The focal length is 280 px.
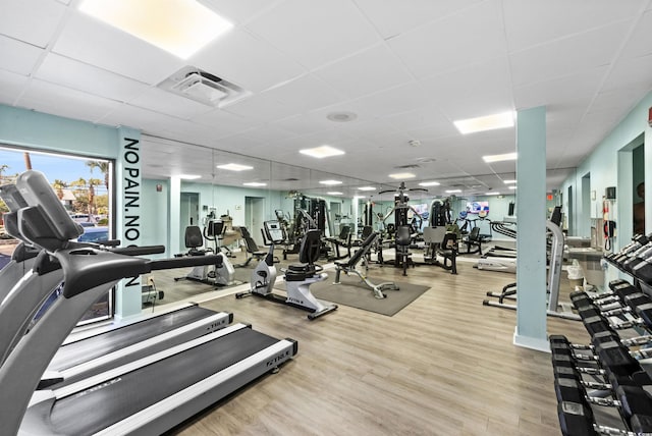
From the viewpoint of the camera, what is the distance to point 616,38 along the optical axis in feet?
6.15

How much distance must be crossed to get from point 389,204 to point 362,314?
11.6m

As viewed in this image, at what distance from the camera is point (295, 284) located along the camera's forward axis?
4.00 metres

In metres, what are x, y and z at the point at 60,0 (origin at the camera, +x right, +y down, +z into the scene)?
(-1.44, -1.18, 1.53)

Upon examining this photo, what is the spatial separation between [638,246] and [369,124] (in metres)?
2.76

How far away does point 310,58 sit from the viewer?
7.00 ft

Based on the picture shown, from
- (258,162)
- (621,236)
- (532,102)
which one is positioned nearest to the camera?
(532,102)

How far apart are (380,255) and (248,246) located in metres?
3.35

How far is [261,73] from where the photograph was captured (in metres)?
2.36

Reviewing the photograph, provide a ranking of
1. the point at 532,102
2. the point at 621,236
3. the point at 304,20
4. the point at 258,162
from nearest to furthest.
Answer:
1. the point at 304,20
2. the point at 532,102
3. the point at 621,236
4. the point at 258,162

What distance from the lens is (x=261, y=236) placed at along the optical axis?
293 inches

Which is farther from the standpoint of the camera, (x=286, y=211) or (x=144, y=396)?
(x=286, y=211)

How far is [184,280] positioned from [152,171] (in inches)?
87.3

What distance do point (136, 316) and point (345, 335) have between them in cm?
278

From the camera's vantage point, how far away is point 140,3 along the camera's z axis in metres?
1.58

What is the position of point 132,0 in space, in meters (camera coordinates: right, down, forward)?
(-1.07, -1.20, 1.56)

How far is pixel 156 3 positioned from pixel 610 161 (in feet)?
18.1

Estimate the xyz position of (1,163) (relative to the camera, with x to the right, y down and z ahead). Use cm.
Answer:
(-347, -58, 301)

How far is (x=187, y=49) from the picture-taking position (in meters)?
2.01

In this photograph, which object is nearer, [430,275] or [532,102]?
[532,102]

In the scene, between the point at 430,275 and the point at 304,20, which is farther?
the point at 430,275

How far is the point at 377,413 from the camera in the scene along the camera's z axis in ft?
6.15

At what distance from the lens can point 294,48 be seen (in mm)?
1993
